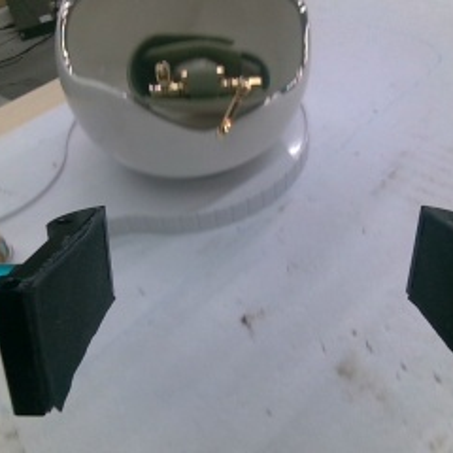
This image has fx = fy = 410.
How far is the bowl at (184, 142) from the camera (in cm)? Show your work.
Real span ≈ 12.1 cm
Edges: (63, 88), (304, 88)
Span in the image = 304 − 63 = 241 px
Distance from the camera = focal length × real span / span in the image = 410 × 12.1 / 241 = 20.6 cm
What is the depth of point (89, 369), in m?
0.193
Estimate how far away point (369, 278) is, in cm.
21.2
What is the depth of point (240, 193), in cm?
24.1
